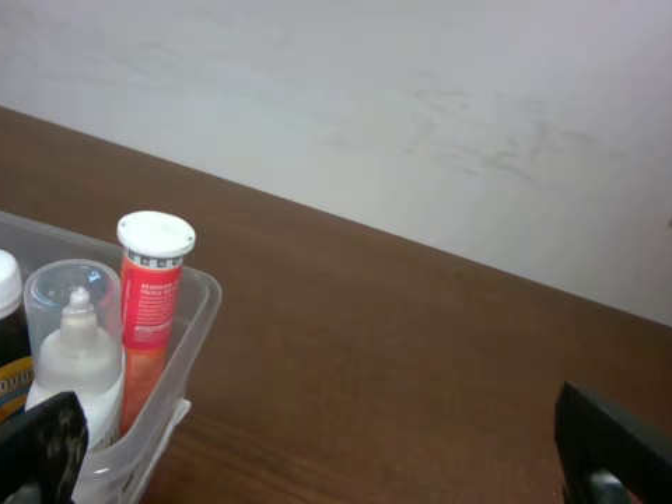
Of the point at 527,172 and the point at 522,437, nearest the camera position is the point at 522,437.
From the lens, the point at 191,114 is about 61 cm away.
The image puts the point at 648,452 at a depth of 7 cm.
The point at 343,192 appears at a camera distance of 63 cm.
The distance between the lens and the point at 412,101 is 57 cm.
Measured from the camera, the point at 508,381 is 42 cm away.
